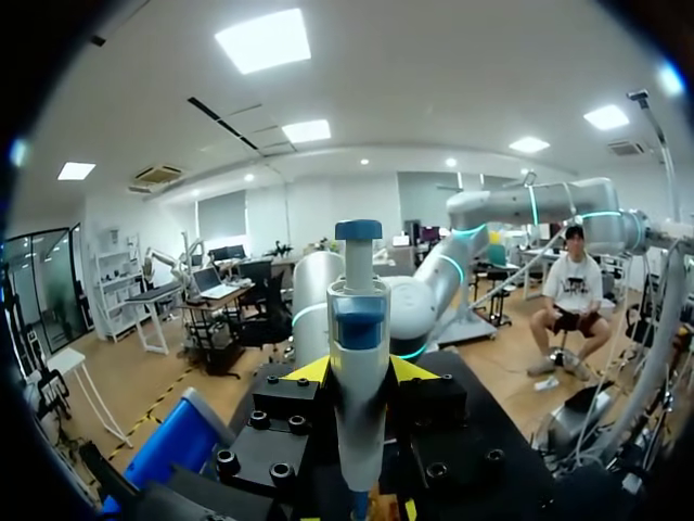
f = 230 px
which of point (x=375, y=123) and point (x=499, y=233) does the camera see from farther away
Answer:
Point (x=499, y=233).
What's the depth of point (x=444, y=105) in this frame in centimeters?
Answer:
206 cm.
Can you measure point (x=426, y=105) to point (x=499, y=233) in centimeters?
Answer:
265 cm.
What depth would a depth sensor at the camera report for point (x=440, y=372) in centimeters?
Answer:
63 cm.
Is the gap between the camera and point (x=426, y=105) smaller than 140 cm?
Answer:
No.
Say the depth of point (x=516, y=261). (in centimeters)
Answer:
342 cm.
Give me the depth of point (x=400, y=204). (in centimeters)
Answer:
524 cm.
